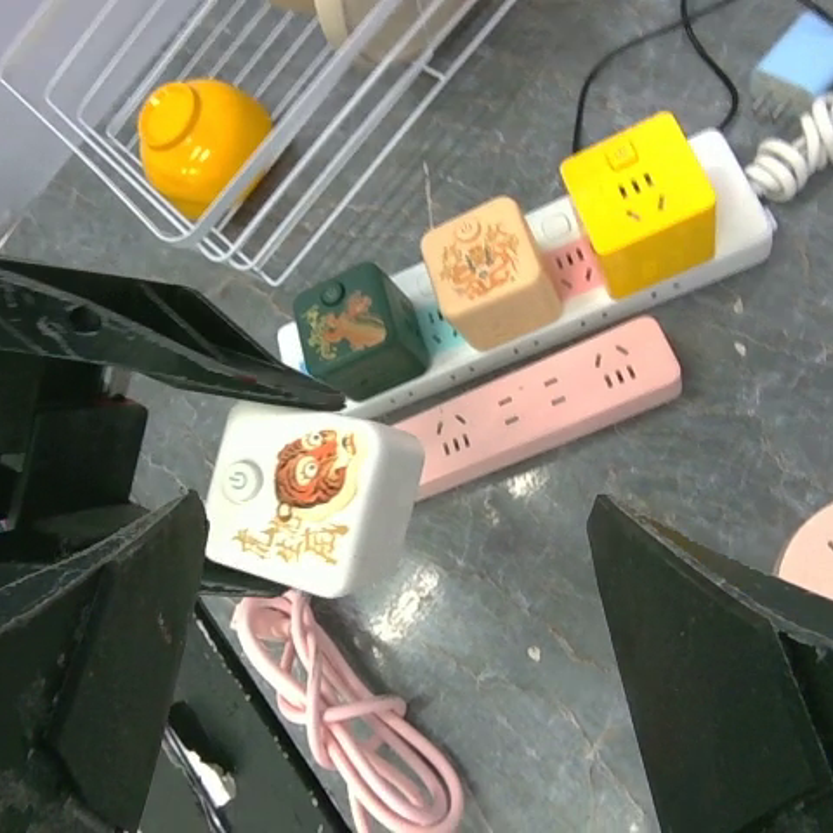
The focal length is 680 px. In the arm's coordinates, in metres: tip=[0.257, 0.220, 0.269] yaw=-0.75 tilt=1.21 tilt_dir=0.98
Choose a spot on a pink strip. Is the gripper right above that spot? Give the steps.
Pink strip: at (542, 405)
Where the gripper would land: (580, 587)
Offset right in the image: about -0.007 m
Offset up in the image: about 0.097 m
Image right, in the arm's axes = (cos(yaw), sin(yaw)) = (cos(-0.75), sin(-0.75)) = (0.732, -0.682)
Image up, in the arm's axes = (-sin(yaw), cos(yaw)) = (0.682, 0.732)
Move = offset right * image right + offset up * image up = -0.007 * (0.732, -0.682) + 0.097 * (0.682, 0.732) = (0.061, 0.076) m
New position = tip + move = (0.257, 0.220) + (0.061, 0.076) = (0.318, 0.296) m
Length of the move = sqrt(0.061^2 + 0.076^2) = 0.097 m
Lined up (within 0.02 m)? 0.097 >= 0.02, so no
